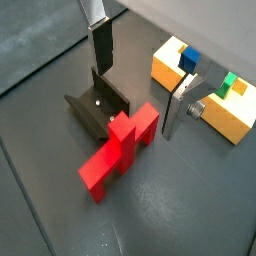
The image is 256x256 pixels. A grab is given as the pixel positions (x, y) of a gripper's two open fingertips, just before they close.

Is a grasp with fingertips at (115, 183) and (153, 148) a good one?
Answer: No

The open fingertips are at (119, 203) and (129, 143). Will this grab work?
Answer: No

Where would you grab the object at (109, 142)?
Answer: [[102, 136], [140, 151]]

